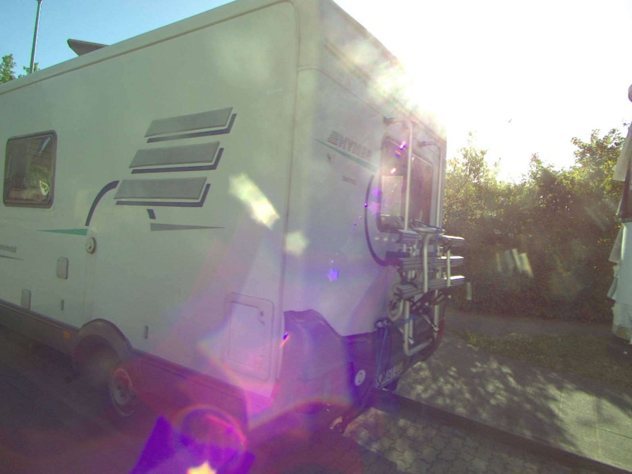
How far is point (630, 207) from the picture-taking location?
536 cm

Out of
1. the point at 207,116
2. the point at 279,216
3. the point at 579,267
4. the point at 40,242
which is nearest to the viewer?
the point at 279,216

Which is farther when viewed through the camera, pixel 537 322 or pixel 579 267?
pixel 579 267

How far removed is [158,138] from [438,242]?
1864 millimetres

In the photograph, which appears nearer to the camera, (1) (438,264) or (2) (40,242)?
(1) (438,264)

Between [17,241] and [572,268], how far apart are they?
10389 millimetres

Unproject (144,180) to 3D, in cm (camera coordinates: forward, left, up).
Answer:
(256, 108, 35)

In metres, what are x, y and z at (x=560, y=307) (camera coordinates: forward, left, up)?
(8.18, -5.37, -1.49)

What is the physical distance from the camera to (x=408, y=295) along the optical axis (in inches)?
89.3

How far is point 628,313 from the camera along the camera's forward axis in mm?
5168

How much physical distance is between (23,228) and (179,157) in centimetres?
220

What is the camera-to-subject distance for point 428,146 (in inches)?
114

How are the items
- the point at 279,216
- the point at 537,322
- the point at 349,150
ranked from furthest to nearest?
1. the point at 537,322
2. the point at 349,150
3. the point at 279,216

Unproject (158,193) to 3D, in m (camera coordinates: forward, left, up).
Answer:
(2.51, 0.98, 0.26)

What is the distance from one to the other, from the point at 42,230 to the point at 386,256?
286cm

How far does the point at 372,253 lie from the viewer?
2451 millimetres

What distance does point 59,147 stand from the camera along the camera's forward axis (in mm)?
3268

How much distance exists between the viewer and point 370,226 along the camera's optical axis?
7.86 feet

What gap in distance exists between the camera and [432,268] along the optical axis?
2.42 metres

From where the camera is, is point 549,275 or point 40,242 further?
point 549,275

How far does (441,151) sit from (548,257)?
7.58 meters

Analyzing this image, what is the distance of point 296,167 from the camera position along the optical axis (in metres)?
1.92

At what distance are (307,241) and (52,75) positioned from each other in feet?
9.55
